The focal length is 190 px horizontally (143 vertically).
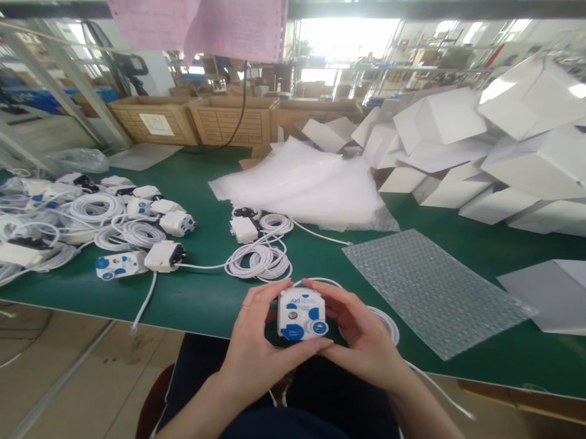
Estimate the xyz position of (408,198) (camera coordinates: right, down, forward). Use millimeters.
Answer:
(349, -83, 623)

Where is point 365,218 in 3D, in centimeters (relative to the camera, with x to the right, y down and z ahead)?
(16.0, -0.2, 45.0)

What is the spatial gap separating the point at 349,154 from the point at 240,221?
0.411 m

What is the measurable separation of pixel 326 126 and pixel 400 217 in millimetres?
434

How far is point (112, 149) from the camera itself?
78.8cm

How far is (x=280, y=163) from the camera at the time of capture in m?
0.489

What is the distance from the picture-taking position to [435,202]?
1.797ft

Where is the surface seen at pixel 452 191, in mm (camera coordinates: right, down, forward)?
(391, -91, 514)

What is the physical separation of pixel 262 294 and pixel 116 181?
0.589m

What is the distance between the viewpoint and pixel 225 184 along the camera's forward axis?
46.4 centimetres

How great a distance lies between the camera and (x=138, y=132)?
760 mm

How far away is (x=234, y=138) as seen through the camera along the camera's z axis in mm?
801

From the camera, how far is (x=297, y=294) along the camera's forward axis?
22.5 cm

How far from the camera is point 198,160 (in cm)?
96.4

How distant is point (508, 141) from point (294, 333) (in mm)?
566

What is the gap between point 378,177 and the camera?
22.68 inches

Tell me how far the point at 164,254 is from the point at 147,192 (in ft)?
0.815
